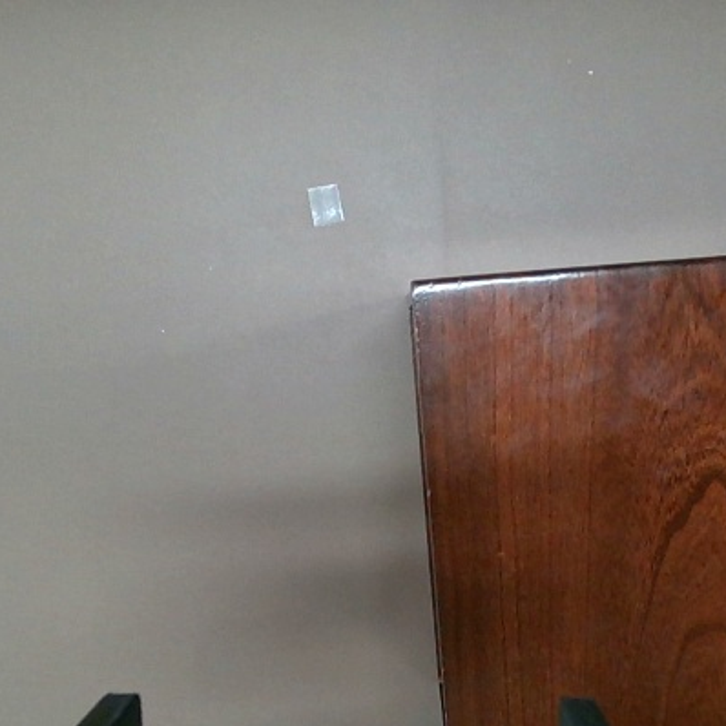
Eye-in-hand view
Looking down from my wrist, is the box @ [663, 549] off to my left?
nope
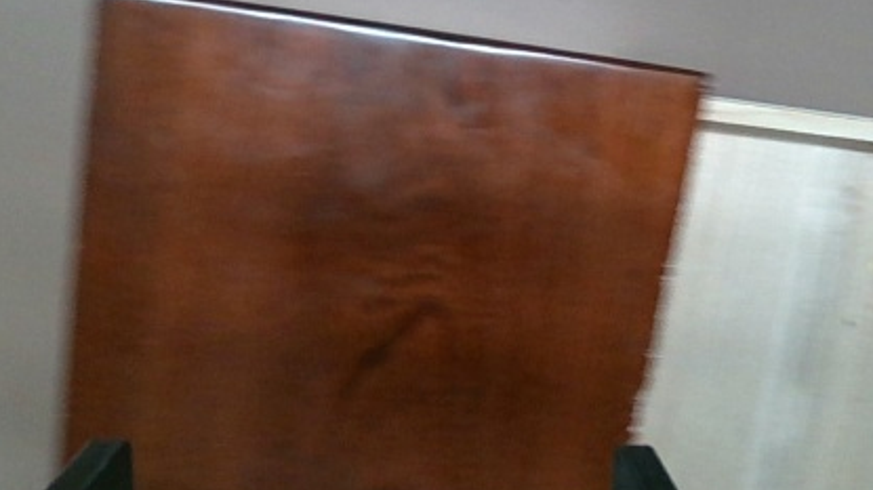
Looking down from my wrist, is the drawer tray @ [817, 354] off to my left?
nope
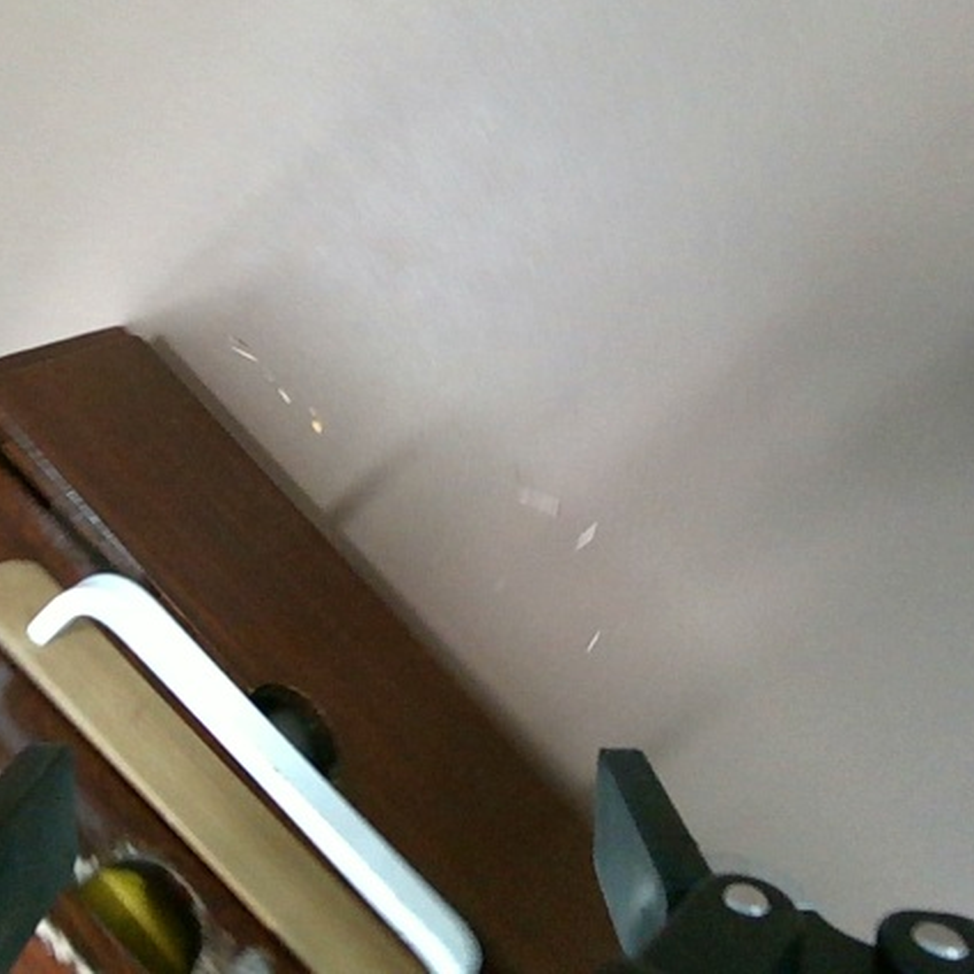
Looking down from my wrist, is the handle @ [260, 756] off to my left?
yep
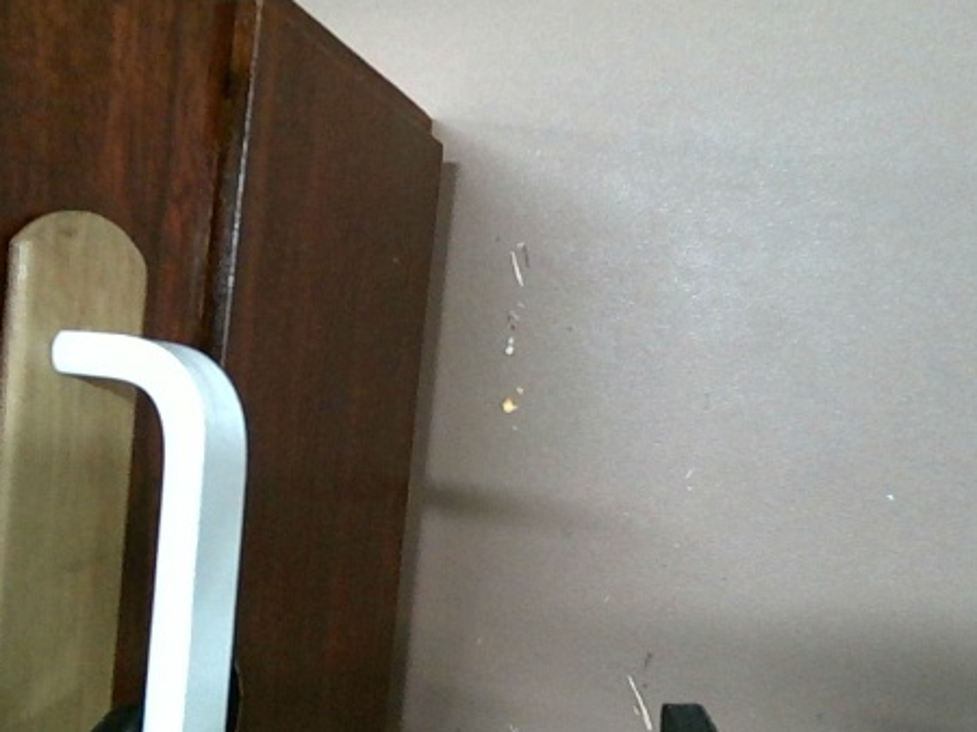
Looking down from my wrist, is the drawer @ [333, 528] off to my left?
yep
